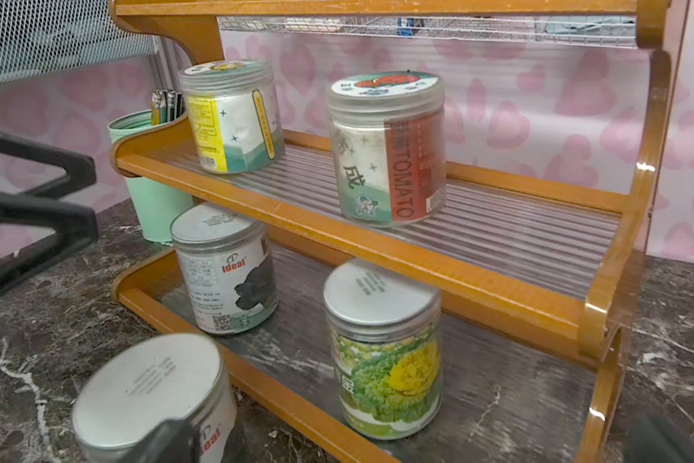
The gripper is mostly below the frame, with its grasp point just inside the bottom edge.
Input: Compute the lateral displacement of the white-lid jar at (380, 309) from the center of the fingertips. Reply in plain English.
Output: The off-center distance of the white-lid jar at (380, 309) from the gripper centerline is 0.02m to the left.
Input: how far do the fingers have to go forward to get to the white-lidded jar at (220, 242)
Reply in plain English.
Output: In the gripper's forward direction, the gap from the tips to the white-lidded jar at (220, 242) measures 0.28m.
Input: What's the depth to the white-lid jar at (380, 309)? Reply in plain English.
Output: The distance from the camera to the white-lid jar at (380, 309) is 0.30m.
Input: can u tell if the white-lidded jar at (220, 242) is left or right of gripper
Reply in plain English.
Output: In the photo, the white-lidded jar at (220, 242) is found to the left of the gripper.
